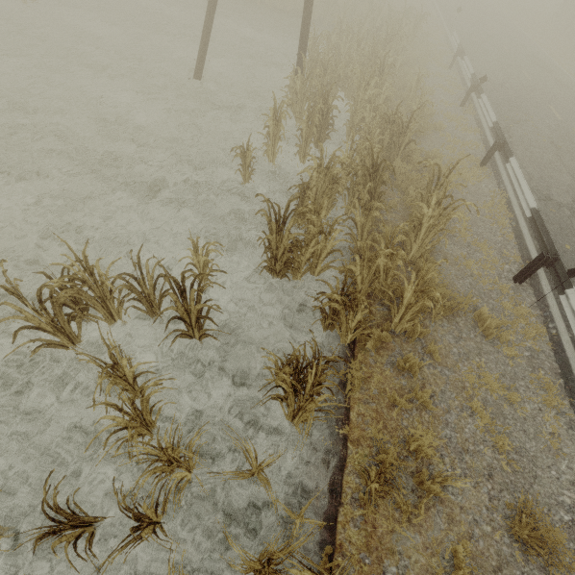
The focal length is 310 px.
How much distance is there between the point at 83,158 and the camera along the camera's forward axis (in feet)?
26.0

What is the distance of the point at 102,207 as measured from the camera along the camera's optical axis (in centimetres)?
698

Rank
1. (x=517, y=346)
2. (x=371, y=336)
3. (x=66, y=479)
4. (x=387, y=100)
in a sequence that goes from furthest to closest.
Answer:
(x=387, y=100), (x=517, y=346), (x=371, y=336), (x=66, y=479)

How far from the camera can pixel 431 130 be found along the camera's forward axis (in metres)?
11.1

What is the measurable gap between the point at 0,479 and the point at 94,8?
64.9 ft

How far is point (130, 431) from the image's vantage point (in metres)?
3.19

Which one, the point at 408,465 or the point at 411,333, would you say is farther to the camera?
the point at 411,333

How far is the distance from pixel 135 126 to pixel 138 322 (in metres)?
6.83

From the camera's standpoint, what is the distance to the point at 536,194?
897 centimetres

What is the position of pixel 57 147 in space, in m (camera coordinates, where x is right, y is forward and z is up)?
(-6.00, 8.05, 3.65)

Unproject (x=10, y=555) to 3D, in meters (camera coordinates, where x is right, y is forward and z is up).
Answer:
(-3.15, 3.53, -3.04)

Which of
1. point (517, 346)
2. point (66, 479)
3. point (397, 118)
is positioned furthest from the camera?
point (397, 118)

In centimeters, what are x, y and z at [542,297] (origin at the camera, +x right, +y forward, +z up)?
(493, 591, -20)

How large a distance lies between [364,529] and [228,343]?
324cm

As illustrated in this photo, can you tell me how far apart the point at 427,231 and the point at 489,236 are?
122 inches

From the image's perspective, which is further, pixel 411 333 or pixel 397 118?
pixel 397 118

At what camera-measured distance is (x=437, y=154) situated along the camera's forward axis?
938cm

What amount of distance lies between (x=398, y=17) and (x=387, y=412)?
752 inches

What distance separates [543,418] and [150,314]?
6699 mm

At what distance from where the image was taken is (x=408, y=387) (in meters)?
4.98

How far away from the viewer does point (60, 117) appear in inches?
350

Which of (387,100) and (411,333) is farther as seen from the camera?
(387,100)

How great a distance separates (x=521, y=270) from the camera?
668 cm
